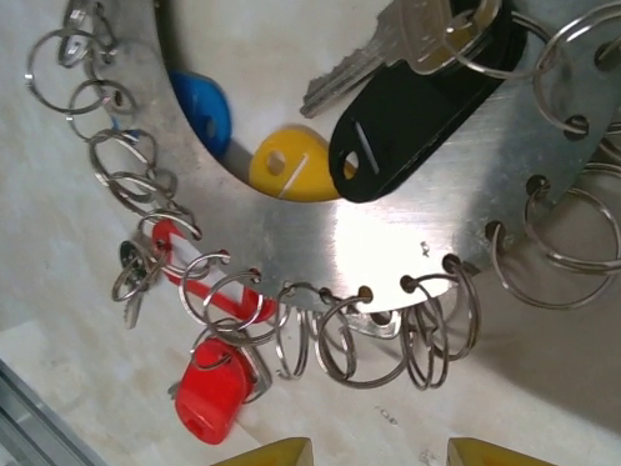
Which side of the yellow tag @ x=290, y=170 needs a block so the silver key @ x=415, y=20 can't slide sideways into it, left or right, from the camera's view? right
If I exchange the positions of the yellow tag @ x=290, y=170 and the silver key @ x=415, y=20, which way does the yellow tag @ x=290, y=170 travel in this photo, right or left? right
